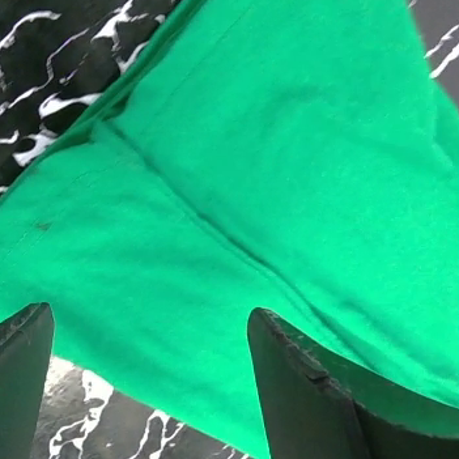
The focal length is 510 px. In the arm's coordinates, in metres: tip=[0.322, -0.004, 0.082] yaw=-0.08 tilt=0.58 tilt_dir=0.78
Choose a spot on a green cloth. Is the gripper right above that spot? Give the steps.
Green cloth: pixel (280, 161)
Going straight down, the gripper lands at: (84, 234)
Error right in the picture ≈ 0.092 m
Error up in the picture ≈ 0.022 m
Picture right, in the arm's axes = (cos(yaw), sin(yaw)) = (cos(-0.08), sin(-0.08)) = (0.997, -0.080)
Picture up, in the arm's axes = (-sin(yaw), cos(yaw)) = (0.080, 0.997)
Move = error right × picture right + error up × picture up = 0.092 × (0.997, -0.080) + 0.022 × (0.080, 0.997) = (0.093, 0.015) m
New position = tip + move = (0.322, -0.004) + (0.093, 0.015) = (0.415, 0.011) m
Distance to move = √(0.093² + 0.015²) = 0.094 m
Lined up (within 0.02 m)? 0.094 ≥ 0.02, so no
